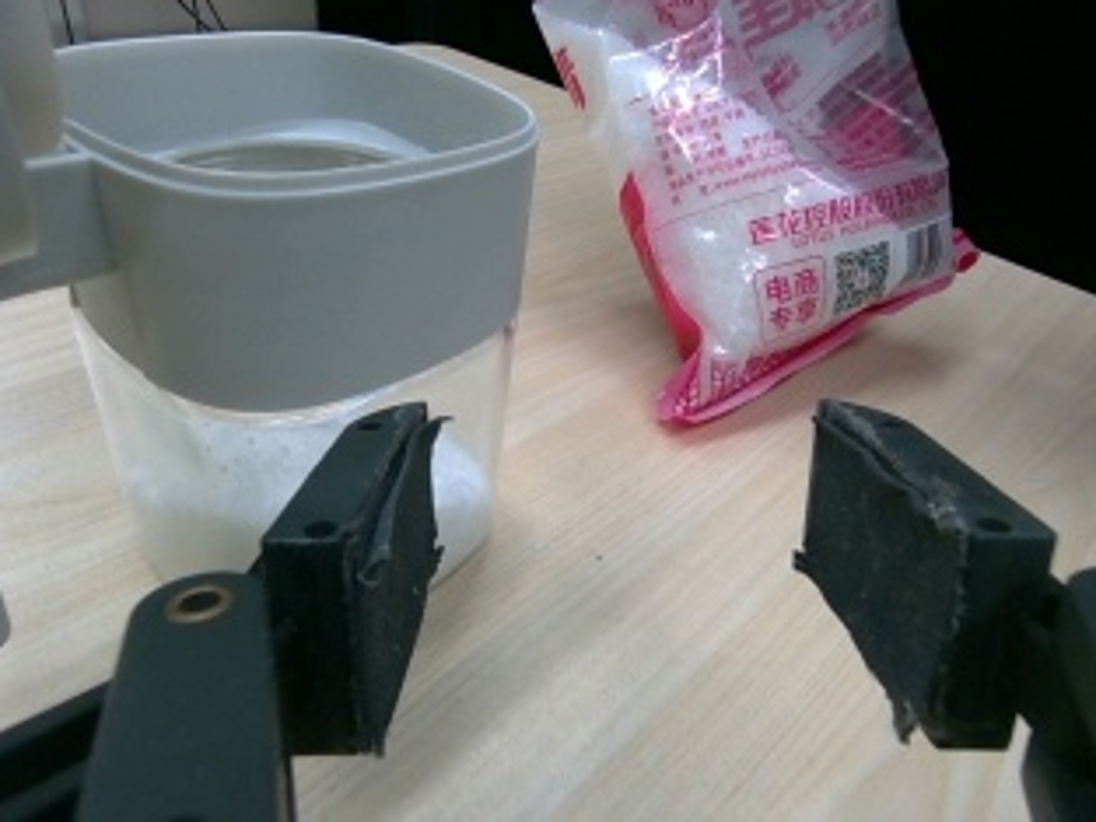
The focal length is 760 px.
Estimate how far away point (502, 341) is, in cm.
14.8
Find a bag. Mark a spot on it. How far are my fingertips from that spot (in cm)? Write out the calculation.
Where the fingertips would meet: at (628, 453), depth ≈ 11.4 cm
Bag: at (775, 155), depth ≈ 25.2 cm
Ahead = object depth − fingertip depth = 25.2 − 11.4 = 13.8 cm
Right of the fingertips ≈ 6.0 cm
Down from the fingertips ≈ -9.0 cm
Straight-line distance = √(ahead² + right² + down²) = √(13.8² + 6.0² + (-9.0)²) = 17.5 cm
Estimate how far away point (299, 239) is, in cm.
10.3
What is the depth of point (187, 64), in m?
0.145
